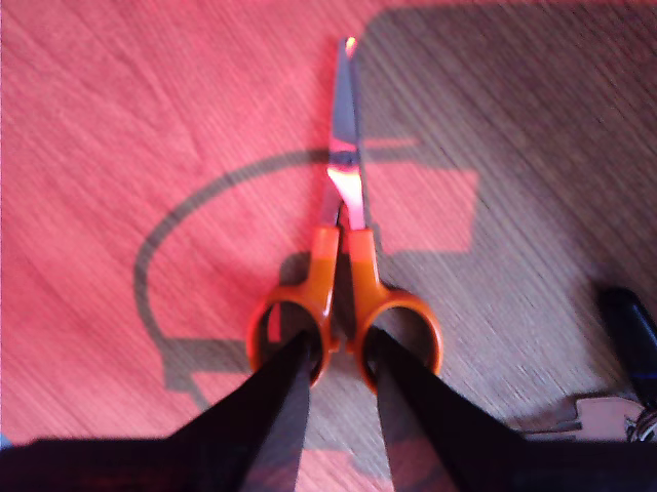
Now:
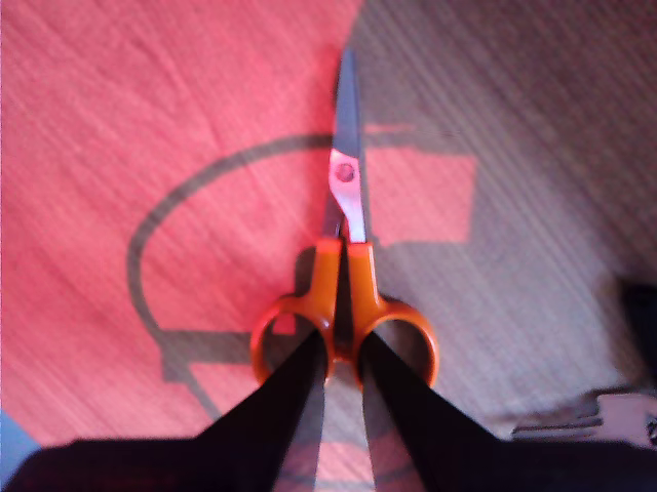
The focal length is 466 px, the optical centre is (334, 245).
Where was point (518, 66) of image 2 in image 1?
[488, 75]
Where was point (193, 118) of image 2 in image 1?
[174, 128]
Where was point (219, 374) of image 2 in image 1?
[202, 382]
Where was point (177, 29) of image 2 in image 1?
[158, 43]
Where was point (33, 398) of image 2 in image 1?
[18, 407]
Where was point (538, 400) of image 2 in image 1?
[518, 405]
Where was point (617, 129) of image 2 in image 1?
[586, 135]
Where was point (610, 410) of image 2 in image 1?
[589, 414]
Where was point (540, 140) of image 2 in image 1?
[511, 147]
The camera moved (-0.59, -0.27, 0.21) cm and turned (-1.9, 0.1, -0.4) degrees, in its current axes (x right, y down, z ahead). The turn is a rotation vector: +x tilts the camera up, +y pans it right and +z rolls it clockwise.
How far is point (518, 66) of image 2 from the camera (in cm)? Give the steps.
Match in image 1: (488, 75)
Lens distortion: small
Without the rotation = (488, 75) rotated by (1.9, -0.1, 0.4) degrees = (490, 58)
Shift in x = 490 - 518 = -28 px
Pixels from centre = 490 - 334 = 156 px
Depth = (focal length * move right - pixels from centre * move ahead) / shift = (466 * (-0.59) - 156 * 0.21) / (-28) = (-274.94 - 32.76) / (-28) = -307.7 / (-28) = 11.0 cm
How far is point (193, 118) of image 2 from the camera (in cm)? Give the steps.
Match in image 1: (174, 128)
Lens distortion: small
Without the rotation = (174, 128) rotated by (1.9, -0.1, 0.4) degrees = (173, 110)
Shift in x = 173 - 193 = -20 px
Pixels from centre = 173 - 334 = -161 px
Depth = (focal length * move right - pixels from centre * move ahead) / shift = (466 * (-0.59) - (-161) * 0.21) / (-20) = (-274.94 - (-33.81)) / (-20) = -241.13 / (-20) = 12.1 cm
